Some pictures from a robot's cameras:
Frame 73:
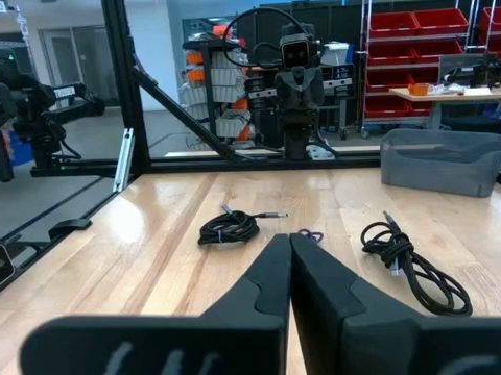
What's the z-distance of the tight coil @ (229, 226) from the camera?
0.46 metres
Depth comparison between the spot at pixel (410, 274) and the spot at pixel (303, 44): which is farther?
The spot at pixel (303, 44)
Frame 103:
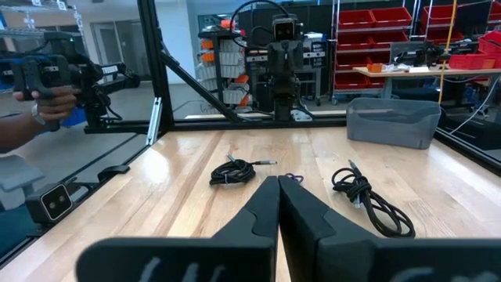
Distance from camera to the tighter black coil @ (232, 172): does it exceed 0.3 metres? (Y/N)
Y
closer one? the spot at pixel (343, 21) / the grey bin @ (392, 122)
The grey bin @ (392, 122)
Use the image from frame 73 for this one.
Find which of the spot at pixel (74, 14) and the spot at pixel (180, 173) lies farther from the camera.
The spot at pixel (74, 14)
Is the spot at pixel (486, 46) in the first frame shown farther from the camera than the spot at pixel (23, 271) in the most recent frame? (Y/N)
Y
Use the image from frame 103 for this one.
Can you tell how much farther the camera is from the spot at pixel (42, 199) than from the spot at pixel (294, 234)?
0.28 metres
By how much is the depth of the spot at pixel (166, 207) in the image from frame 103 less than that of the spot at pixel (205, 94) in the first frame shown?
2.23 metres
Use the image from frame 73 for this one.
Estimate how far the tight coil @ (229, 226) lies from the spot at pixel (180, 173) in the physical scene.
0.32 metres
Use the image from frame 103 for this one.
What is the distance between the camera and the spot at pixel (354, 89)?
3.81 metres
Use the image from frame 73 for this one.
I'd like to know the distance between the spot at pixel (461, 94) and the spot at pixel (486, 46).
1.79 metres
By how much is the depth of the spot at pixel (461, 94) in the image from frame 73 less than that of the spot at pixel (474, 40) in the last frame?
0.74 metres
